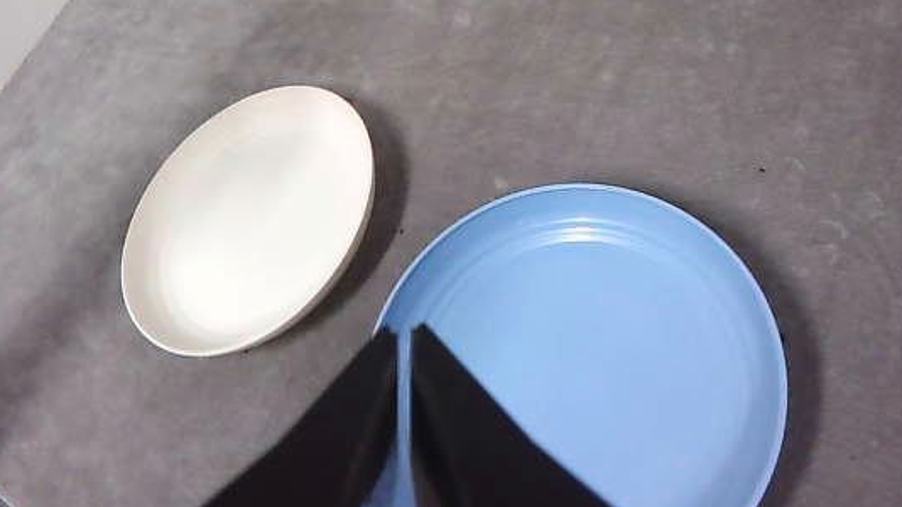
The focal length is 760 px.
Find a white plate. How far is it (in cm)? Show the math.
Position in the image: (252, 220)
Endpoints: (140, 332), (358, 114)
Apparent size = √((358 − 140)² + (332 − 114)²) = 308 px
True size ≈ 19.8 cm
Depth = focal length × true size / apparent size = 760 × 19.8 / 308 = 48.9 cm
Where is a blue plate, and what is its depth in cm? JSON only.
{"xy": [598, 357], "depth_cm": 36.9}
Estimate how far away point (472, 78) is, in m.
0.508
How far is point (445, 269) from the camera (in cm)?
41.6
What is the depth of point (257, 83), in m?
0.616
